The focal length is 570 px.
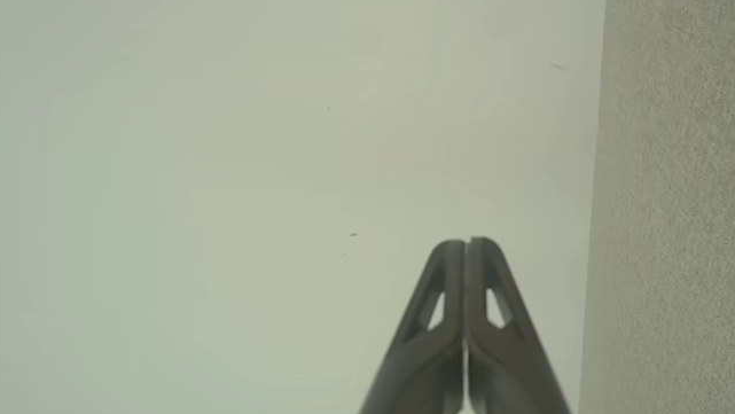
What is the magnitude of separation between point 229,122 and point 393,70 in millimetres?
122

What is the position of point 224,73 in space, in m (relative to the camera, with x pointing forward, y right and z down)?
(0.423, -0.095, -0.091)

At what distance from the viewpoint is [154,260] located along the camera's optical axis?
0.478 meters

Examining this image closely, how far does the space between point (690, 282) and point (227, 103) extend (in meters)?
0.327

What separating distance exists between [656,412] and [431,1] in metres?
0.312

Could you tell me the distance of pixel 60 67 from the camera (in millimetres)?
427

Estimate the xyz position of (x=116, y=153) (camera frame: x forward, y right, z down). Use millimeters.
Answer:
(449, -175, -38)

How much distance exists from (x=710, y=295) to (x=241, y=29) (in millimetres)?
341

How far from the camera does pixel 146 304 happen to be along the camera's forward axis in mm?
497

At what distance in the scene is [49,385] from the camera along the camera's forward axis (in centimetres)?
52.7

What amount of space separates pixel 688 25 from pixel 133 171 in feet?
1.253

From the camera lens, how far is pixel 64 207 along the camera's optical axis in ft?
1.509

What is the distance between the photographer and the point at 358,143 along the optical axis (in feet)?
1.449

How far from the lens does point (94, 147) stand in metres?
0.446

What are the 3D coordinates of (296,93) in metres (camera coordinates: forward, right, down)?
(0.430, -0.048, -0.081)

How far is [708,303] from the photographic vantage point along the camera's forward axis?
0.227 m

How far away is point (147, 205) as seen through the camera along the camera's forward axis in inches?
18.16
